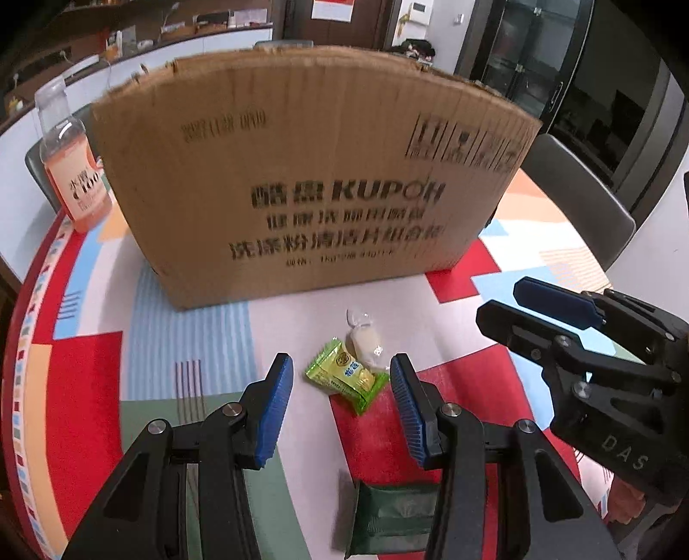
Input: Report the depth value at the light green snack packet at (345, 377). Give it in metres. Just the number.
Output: 0.148
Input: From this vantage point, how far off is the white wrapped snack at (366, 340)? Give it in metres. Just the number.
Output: 0.169
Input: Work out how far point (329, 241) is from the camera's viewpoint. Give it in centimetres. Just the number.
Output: 15.0
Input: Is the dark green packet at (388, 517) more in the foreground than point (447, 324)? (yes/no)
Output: Yes.
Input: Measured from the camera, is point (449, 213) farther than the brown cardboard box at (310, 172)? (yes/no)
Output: Yes.
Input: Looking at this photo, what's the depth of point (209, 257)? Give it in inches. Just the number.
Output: 5.2
